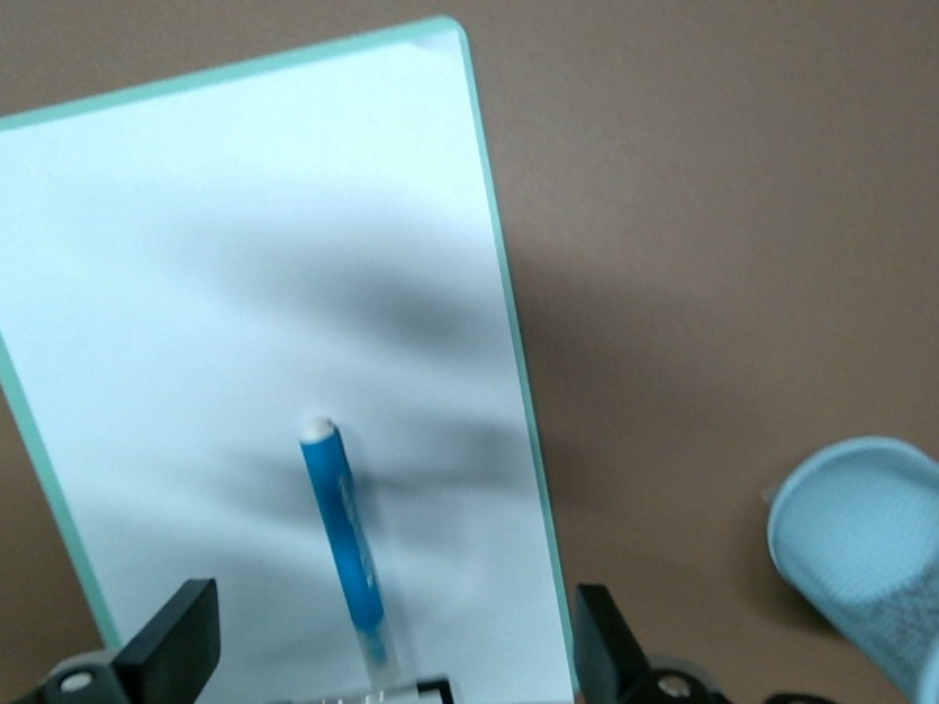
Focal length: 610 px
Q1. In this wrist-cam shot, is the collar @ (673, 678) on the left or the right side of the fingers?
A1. I don't see any collar in this image.

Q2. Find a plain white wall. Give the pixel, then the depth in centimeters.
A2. I can't spot any plain white wall.

